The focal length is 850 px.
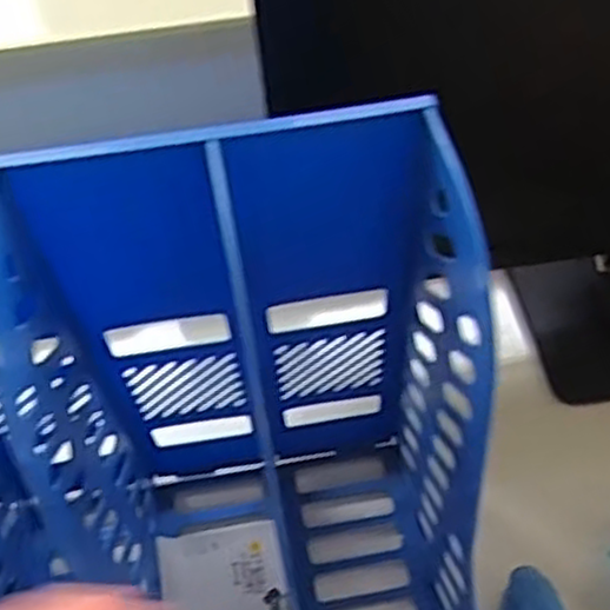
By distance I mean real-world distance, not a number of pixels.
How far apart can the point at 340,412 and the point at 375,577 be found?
108 mm

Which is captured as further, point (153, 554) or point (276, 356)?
point (153, 554)

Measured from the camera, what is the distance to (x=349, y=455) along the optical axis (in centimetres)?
58.3

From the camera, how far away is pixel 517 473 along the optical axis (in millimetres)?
578

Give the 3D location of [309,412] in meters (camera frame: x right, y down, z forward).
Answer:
(0.003, 0.069, 0.539)

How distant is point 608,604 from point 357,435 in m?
0.194

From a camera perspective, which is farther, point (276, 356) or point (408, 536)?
point (408, 536)

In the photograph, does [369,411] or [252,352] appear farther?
[369,411]

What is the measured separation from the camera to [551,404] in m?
0.603

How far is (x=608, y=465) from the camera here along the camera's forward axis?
23.81 inches

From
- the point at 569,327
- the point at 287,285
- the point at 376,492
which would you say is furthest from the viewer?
the point at 569,327

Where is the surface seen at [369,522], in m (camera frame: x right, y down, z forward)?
(0.042, 0.142, 0.550)

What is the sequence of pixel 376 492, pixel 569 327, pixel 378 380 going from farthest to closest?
pixel 569 327
pixel 376 492
pixel 378 380

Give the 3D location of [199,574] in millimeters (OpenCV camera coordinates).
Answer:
(-67, 170, 531)

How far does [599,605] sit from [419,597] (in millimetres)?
119

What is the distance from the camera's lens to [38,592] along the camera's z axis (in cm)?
25.5

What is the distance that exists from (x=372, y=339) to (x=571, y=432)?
0.208m

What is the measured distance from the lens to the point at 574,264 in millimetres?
661

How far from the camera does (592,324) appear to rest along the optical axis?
66.2 cm

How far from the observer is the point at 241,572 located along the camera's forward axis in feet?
1.739

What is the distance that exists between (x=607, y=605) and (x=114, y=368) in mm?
342

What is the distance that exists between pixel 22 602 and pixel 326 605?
0.307 meters

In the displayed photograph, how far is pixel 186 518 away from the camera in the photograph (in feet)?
1.807
